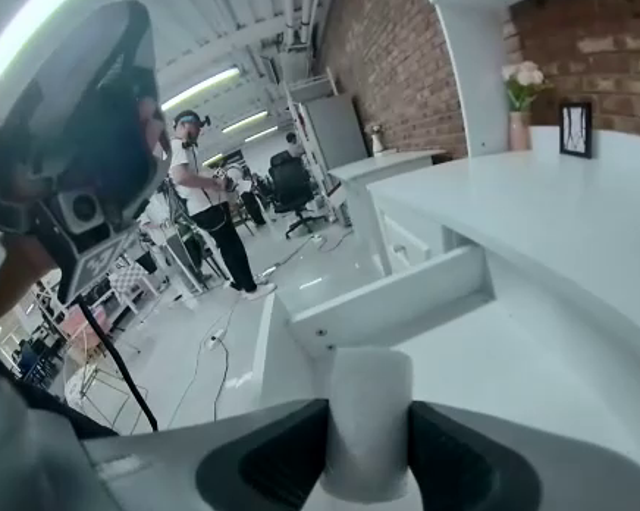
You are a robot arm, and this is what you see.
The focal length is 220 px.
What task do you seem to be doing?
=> Putting an object into or taking it out of a drawer.
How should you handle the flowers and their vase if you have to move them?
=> Gently, keeping the vase upright.
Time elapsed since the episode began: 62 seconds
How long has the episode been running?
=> 62 seconds
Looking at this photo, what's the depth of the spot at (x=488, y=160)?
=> about 19.7 inches
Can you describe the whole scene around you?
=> You are in a bright indoor workspace with a shiny pale floor, ceiling strip lights and a brick wall. White furniture is close by, with flowers in a vase and a small black frame on top. Further back, a person wearing headgear stands near a black office chair, and cables run along the floor.
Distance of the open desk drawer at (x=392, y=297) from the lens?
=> about 10.4 inches
